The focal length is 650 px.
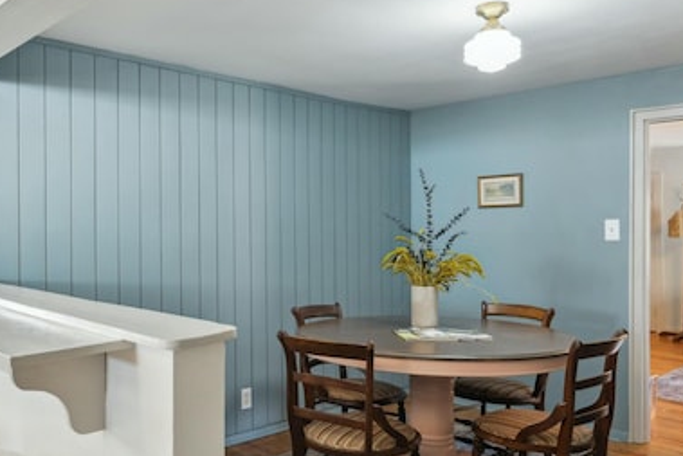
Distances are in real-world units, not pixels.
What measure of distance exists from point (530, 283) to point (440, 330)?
1561mm

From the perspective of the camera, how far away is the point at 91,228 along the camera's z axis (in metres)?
3.17

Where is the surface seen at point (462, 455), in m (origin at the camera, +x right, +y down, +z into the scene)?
(0.54, 1.03, 3.01)

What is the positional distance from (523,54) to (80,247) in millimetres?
2456

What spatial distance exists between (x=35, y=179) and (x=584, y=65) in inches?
117

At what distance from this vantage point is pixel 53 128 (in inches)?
120

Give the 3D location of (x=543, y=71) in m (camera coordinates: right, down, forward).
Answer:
(1.13, -0.89, 3.88)

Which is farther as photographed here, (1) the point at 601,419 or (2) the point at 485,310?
(2) the point at 485,310

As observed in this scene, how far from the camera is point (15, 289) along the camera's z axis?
2295 millimetres

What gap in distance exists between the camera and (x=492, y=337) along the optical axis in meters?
2.89

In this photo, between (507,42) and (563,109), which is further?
(563,109)

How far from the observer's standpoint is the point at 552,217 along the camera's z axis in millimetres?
4333

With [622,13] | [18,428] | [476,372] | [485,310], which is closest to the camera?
[18,428]

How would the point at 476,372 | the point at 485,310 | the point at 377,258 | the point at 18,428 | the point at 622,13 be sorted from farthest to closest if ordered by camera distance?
1. the point at 377,258
2. the point at 485,310
3. the point at 622,13
4. the point at 476,372
5. the point at 18,428

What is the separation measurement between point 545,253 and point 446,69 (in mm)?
1407

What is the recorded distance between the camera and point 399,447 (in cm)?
233

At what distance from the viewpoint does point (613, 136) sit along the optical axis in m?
4.06

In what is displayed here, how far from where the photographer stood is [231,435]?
3752 mm

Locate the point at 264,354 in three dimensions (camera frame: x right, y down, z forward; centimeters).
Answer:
(-48, 78, 398)

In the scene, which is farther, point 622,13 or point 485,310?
point 485,310

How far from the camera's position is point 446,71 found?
381cm

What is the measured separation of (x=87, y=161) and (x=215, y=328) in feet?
7.15

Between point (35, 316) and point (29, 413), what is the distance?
0.29 metres
